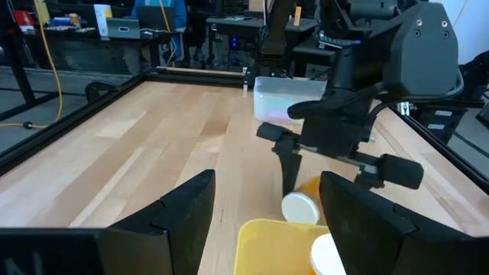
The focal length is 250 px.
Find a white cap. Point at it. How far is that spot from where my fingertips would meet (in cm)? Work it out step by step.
Where the fingertips would meet: pixel (269, 183), depth ≈ 11.0 cm
White cap: pixel (299, 207), depth ≈ 29.3 cm
Forward = object depth − fingertip depth = 29.3 − 11.0 = 18.3 cm
Right of the fingertips ≈ 5.3 cm
Down from the fingertips ≈ 6.0 cm
Distance = √(forward² + right² + down²) = √(18.3² + 5.3² + 6.0²) = 20.0 cm
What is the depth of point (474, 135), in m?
2.590
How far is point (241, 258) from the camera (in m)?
0.211
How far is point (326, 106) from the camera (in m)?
0.240
